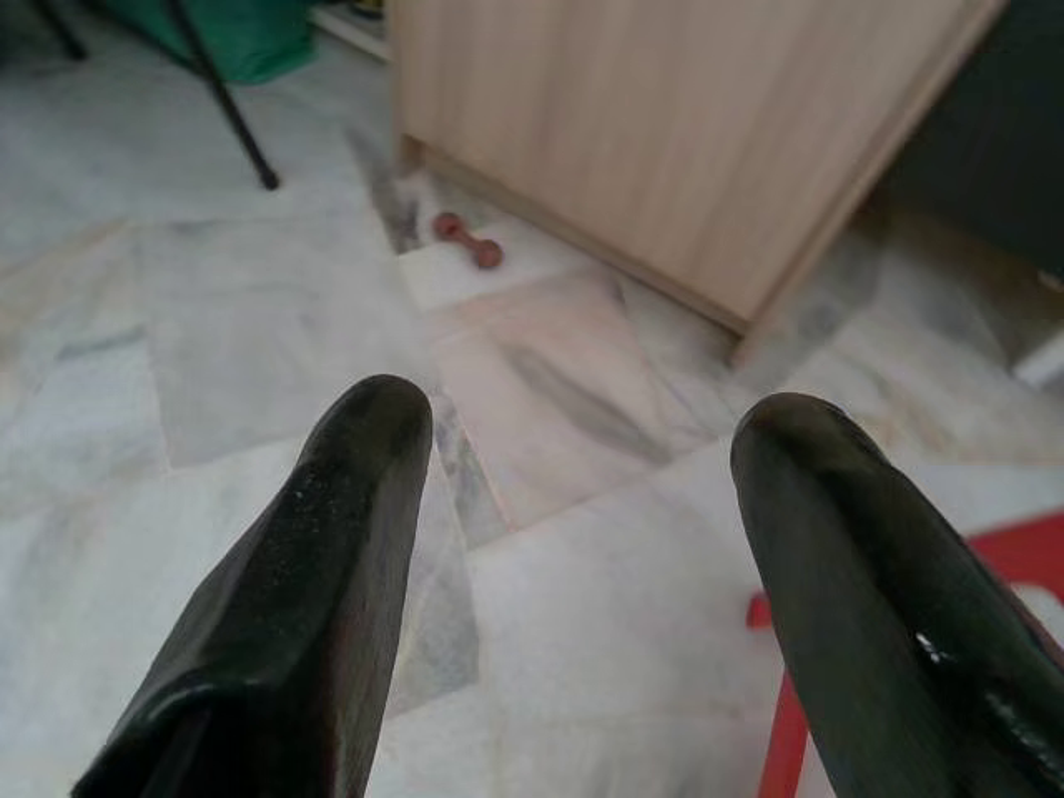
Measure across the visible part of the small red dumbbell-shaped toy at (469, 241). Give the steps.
Actual size ≈ 11.2 cm
Edges: (435, 217), (499, 263)
Size in the image = sqrt((499 - 435)^2 + (263 - 217)^2) = 79 px
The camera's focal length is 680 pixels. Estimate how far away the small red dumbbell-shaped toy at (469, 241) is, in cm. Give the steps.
Distance = focal length * actual size / size in the image = 680 * 11.2 / 79 = 96.4 cm
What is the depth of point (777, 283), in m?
0.78
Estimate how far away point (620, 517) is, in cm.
77.6
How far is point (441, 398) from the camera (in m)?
0.82
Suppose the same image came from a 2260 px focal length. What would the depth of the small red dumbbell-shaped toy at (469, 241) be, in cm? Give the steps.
Distance = focal length * actual size / size in the image = 2260 * 11.2 / 79 = 320.4 cm
